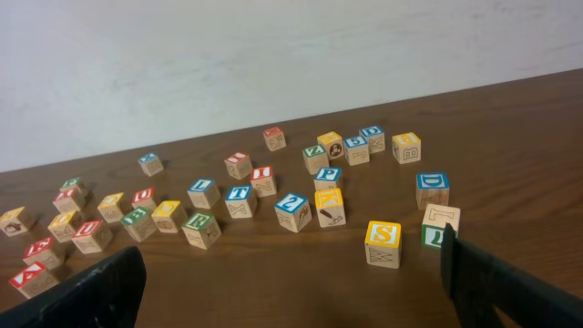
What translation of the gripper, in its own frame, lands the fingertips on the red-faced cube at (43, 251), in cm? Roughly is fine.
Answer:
Left 31cm, down 18cm, forward 21cm
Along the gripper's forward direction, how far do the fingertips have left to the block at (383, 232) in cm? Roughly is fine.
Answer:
15cm
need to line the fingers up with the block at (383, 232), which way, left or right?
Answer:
Right
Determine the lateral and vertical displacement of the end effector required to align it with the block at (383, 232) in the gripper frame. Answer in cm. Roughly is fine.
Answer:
Right 9cm, down 10cm
